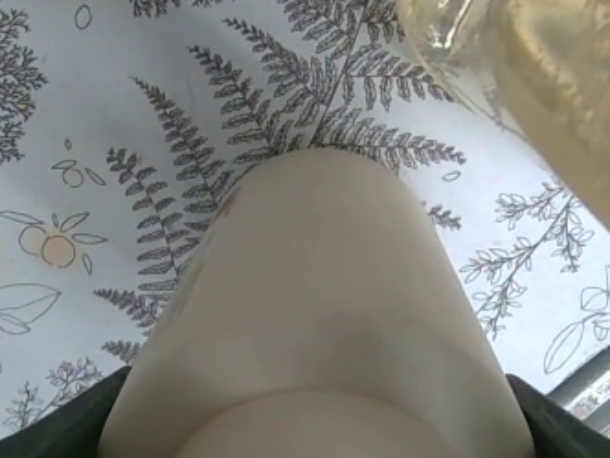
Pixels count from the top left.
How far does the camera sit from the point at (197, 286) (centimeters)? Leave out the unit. 13
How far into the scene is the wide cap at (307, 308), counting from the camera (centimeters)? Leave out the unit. 10
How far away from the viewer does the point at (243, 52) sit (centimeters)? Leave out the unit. 20
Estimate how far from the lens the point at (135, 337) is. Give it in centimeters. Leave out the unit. 23
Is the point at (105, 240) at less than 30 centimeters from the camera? Yes.
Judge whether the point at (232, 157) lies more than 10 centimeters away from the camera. Yes.
